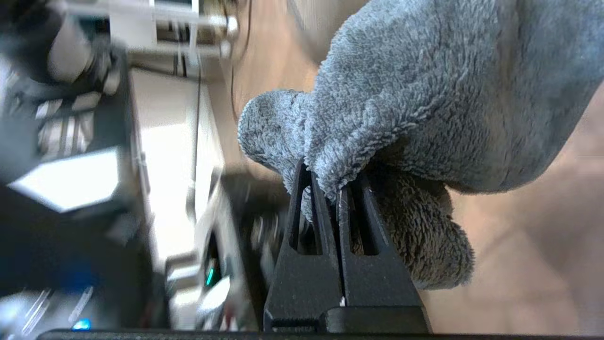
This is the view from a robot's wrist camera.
- Quick check: how far is the surface at x=524, y=306 from the surface at x=543, y=189?
- Between the surface at x=524, y=306 and the surface at x=543, y=189, the distance is 118 millimetres.
- Which of the surface at x=503, y=227 and the surface at x=590, y=142 is the camera farther from?
- Between the surface at x=503, y=227 and the surface at x=590, y=142, the more distant from the lens is the surface at x=503, y=227.
- the depth at the surface at x=561, y=258?
- The distance from the camera to the surface at x=561, y=258 is 264 millimetres.
- distance from camera to the surface at x=520, y=300?
- The surface at x=520, y=300 has a depth from the camera of 299 millimetres.
- i need the depth for the surface at x=524, y=306
- The estimated depth of the surface at x=524, y=306 from the camera is 296 millimetres.
- How far from the surface at x=503, y=227 is the surface at x=269, y=146?
- Measured in 3D, the distance from the surface at x=269, y=146 to the surface at x=503, y=227 is 290 millimetres.
- From this vantage point, how far off is the surface at x=269, y=146?
- The estimated depth of the surface at x=269, y=146 from the camera is 137 millimetres.
- what depth is the surface at x=543, y=189 at
- The distance between the lens and the surface at x=543, y=189 is 275 millimetres.
